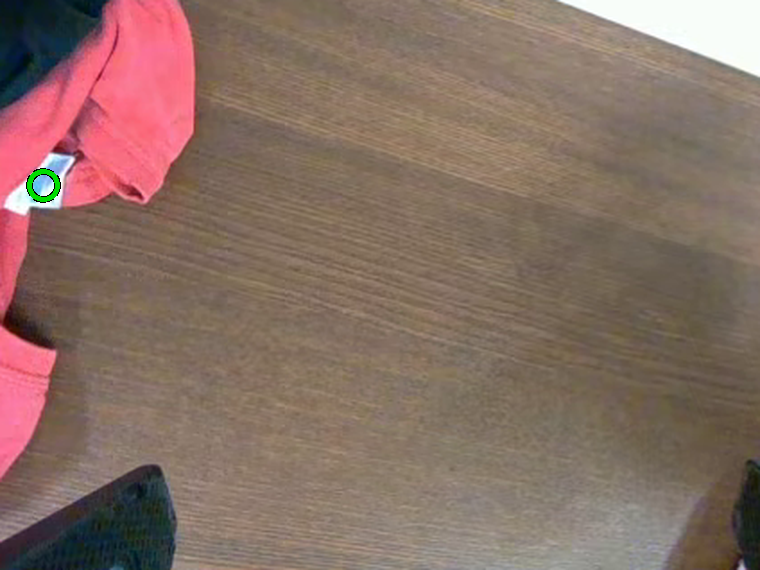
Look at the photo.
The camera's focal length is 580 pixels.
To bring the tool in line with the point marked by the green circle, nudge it left.
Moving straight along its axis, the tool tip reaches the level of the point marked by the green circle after 22 cm.
